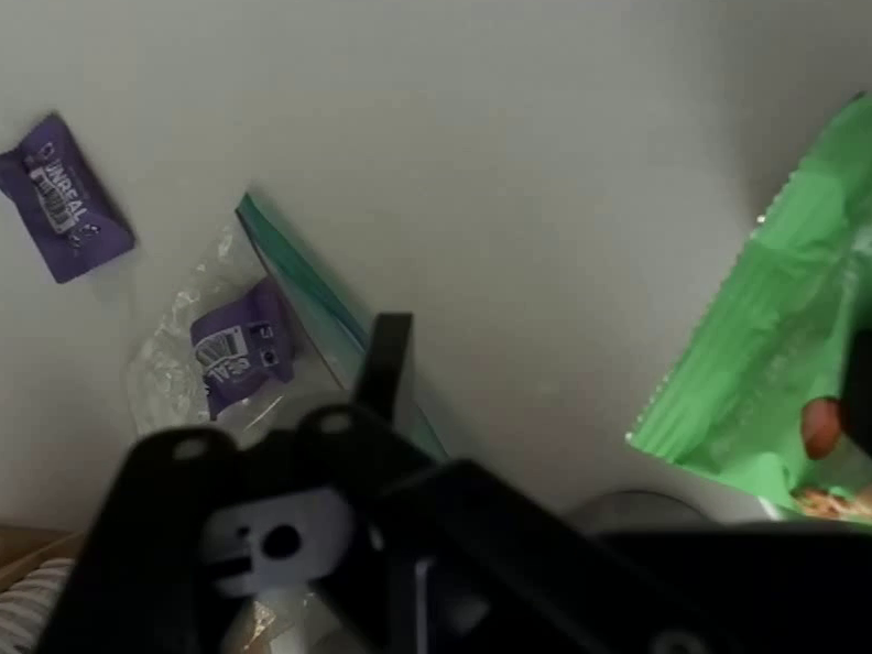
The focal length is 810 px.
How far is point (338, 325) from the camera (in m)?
0.36
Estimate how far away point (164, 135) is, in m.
0.37
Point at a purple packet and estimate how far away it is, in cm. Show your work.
Location: (43, 176)
Edges: (22, 141), (97, 265)
Apparent size = √((97 - 22)² + (265 - 141)²) = 145 px
Real size ≈ 7.0 cm
Depth = focal length · real size / apparent size = 810 · 7.0 / 145 = 39.1 cm
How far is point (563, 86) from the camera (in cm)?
30.4
